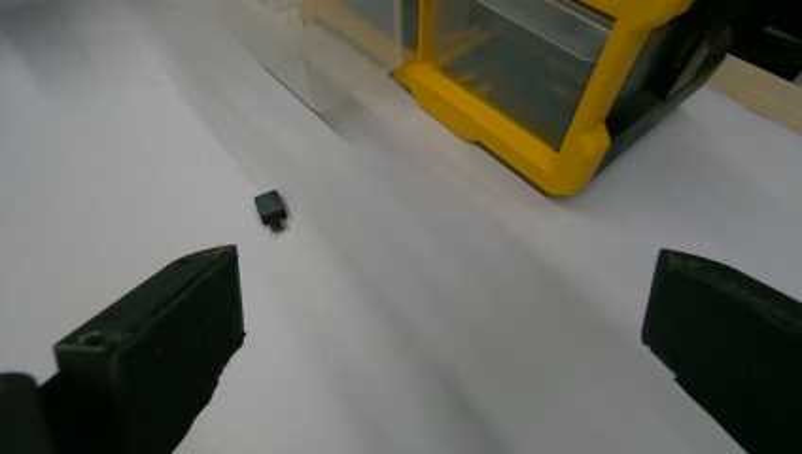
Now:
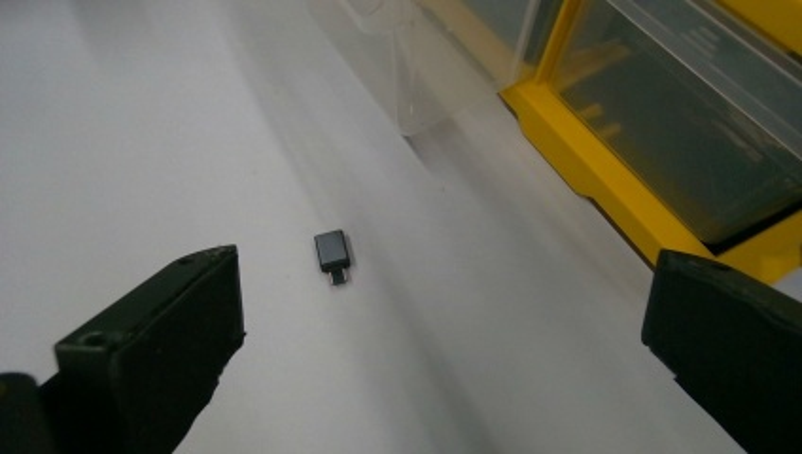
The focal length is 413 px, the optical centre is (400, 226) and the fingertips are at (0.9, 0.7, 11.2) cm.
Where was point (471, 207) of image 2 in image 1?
[383, 162]
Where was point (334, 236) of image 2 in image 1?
[270, 195]
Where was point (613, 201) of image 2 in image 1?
[494, 139]
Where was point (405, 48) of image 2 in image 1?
[300, 29]
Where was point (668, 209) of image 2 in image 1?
[532, 135]
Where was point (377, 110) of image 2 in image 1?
[298, 104]
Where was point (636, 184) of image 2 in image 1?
[508, 123]
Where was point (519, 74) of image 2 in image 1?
[403, 57]
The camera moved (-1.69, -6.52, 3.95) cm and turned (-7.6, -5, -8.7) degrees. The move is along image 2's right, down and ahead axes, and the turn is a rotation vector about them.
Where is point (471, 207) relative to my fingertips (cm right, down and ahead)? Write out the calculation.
Match in image 1: (383, 162)
Lens distortion: small
With the camera's turn undone = (383, 162) rotated by (7.6, 5, 8.7) degrees = (433, 105)
Parallax in y = 105 - 207 = -102 px
Pixels from centre = 105 - 226 = -121 px
Depth = (focal length * move down - pixels from centre * move ahead) / parallax = (413 * (-6.52) - (-121) * 3.95) / (-102) = (-2692.76 - (-477.95)) / (-102) = -2214.81 / (-102) = 21.7 cm
Right of the camera = (x - centre x) * depth / focal length = (471 - 400) * 21.7 / 413 = 3.7 cm
Down from the camera = (y - centre y) * depth / focal length = (207 - 226) * 21.7 / 413 = -1.0 cm
From the fingertips = (right, down, depth) - fingertips = (3.7, -1.0, 21.7) - (0.9, 0.7, 11.2) = (2.8, -1.7, 10.5) cm
Is that point where the fingertips would close? no
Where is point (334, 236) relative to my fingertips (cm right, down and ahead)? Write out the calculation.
Match in image 1: (270, 195)
Lens distortion: small
With the camera's turn undone = (270, 195) rotated by (7.6, 5, 8.7) degrees = (316, 124)
Parallax in y = 124 - 236 = -112 px
Pixels from centre = 124 - 226 = -102 px
Depth = (focal length * move down - pixels from centre * move ahead) / parallax = (413 * (-6.52) - (-102) * 3.95) / (-112) = (-2692.76 - (-402.9)) / (-112) = -2289.86 / (-112) = 20.4 cm
Right of the camera = (x - centre x) * depth / focal length = (334 - 400) * 20.4 / 413 = -3.3 cm
Down from the camera = (y - centre y) * depth / focal length = (236 - 226) * 20.4 / 413 = 0.5 cm
From the fingertips = (right, down, depth) - fingertips = (-3.3, 0.5, 20.4) - (0.9, 0.7, 11.2) = (-4.2, -0.2, 9.2) cm
Is that point where the fingertips would close? no
